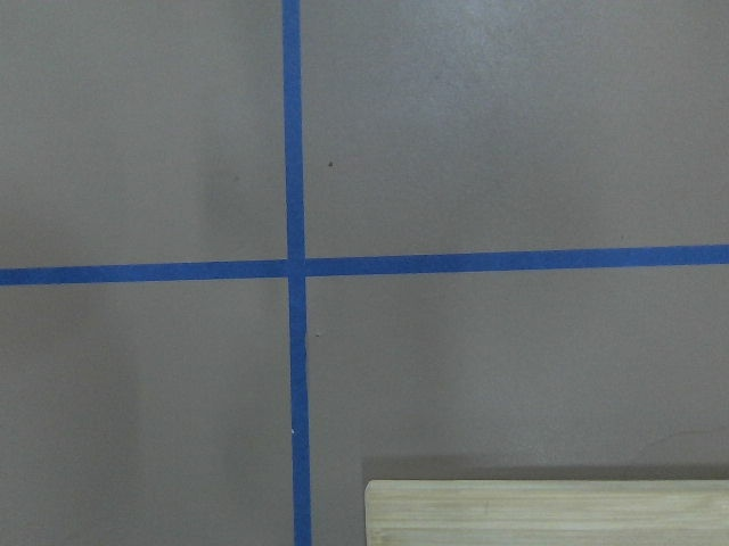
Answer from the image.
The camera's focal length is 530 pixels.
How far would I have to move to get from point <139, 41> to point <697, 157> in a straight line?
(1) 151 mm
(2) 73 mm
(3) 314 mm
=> (3) 314 mm
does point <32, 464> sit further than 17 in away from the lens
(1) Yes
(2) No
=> (2) No
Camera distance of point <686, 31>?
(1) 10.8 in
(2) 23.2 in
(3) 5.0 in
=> (1) 10.8 in
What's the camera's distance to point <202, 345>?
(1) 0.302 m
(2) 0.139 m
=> (1) 0.302 m
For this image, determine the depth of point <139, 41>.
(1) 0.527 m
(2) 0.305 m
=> (2) 0.305 m
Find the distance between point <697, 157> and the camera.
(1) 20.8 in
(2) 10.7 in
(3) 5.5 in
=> (2) 10.7 in
